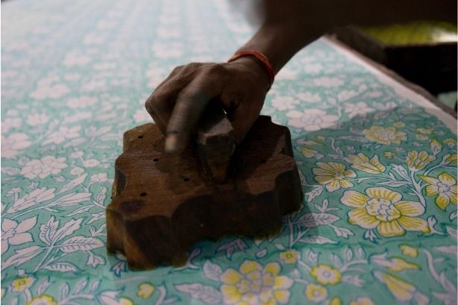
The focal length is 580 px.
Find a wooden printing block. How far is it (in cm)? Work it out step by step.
Position in the image: (197, 197)
Edge pixels: (106, 217), (297, 169)
Size in pixels = √((297 − 106)² + (217 − 169)²) = 197 px
Real size ≈ 17.3 cm
Distance = focal length × real size ÷ size in pixels = 580 × 17.3 ÷ 197 = 50.9 cm
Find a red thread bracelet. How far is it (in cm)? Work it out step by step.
Position in the image: (260, 58)
Edge pixels: (239, 51), (274, 73)
Size in pixels = √((274 − 239)² + (73 − 51)²) = 41 px
Real size ≈ 4.4 cm
Distance = focal length × real size ÷ size in pixels = 580 × 4.4 ÷ 41 = 62.2 cm
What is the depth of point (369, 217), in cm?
53.4
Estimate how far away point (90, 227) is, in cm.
54.9
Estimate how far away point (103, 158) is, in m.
0.669
